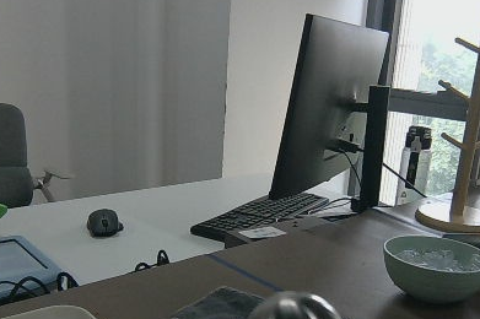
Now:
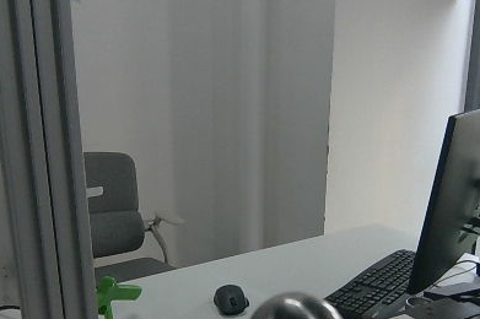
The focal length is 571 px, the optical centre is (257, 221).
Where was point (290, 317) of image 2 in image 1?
on the gripper
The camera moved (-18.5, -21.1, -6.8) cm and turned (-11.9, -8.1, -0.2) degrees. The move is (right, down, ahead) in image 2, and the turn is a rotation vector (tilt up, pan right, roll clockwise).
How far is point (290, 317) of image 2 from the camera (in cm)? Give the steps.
Match in image 1: it moves with the camera, so can't triangulate
Estimated depth ≈ 9.9 cm
